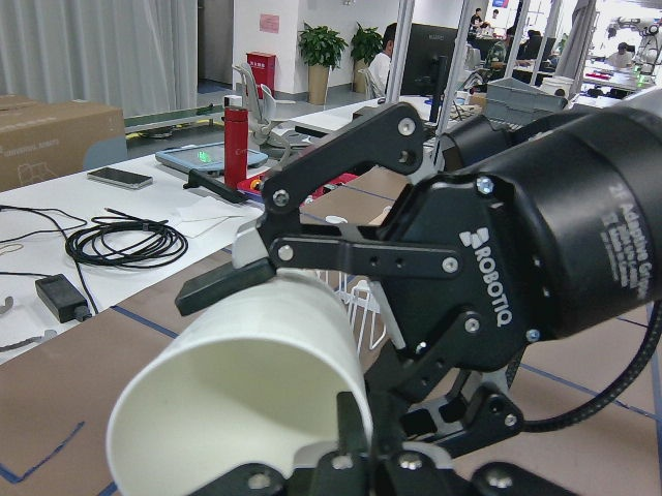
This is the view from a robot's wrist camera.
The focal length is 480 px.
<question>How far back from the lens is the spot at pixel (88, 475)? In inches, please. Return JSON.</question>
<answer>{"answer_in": 18.0}</answer>
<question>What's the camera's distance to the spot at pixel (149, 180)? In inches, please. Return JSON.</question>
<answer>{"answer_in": 52.2}</answer>
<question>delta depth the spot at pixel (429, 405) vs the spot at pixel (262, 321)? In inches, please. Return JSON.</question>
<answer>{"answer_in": 2.4}</answer>
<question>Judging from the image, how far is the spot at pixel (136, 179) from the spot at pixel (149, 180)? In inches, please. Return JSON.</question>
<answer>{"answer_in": 1.4}</answer>
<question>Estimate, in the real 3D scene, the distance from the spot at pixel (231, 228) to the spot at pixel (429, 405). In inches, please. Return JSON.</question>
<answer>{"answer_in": 38.5}</answer>
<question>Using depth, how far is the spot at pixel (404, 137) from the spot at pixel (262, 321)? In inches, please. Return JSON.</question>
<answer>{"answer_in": 3.0}</answer>
